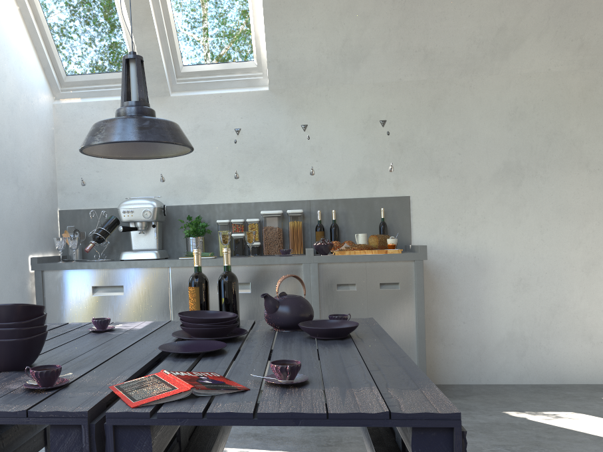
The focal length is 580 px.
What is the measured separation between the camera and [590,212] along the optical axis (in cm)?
468

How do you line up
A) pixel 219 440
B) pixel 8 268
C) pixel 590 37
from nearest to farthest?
pixel 219 440 < pixel 8 268 < pixel 590 37

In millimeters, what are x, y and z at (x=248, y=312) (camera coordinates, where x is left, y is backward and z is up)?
(378, -4109, -614)

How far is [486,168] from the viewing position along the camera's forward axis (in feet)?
15.4

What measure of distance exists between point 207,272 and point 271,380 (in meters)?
2.68

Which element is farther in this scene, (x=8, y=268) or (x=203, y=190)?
(x=203, y=190)

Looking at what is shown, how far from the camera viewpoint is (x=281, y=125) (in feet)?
15.4

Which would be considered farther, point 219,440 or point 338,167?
point 338,167

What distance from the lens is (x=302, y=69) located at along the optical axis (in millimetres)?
4585

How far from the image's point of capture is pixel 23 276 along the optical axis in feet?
13.1

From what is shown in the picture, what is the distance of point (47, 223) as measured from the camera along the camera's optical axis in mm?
4440

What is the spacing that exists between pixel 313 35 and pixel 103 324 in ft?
9.32

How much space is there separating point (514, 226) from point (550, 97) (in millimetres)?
994

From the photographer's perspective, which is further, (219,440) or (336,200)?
(336,200)

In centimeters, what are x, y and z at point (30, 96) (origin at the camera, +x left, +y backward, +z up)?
(204, -429, 99)

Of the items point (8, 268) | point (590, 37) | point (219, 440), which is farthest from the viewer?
point (590, 37)

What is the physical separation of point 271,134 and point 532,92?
6.50ft

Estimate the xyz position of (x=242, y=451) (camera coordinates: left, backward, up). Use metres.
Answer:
(0.34, -3.15, -1.25)

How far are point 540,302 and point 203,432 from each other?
131 inches

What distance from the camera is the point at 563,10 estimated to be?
436cm

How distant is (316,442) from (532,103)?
3.05 m

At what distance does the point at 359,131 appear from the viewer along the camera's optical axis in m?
4.69

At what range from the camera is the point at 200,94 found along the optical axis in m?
4.70
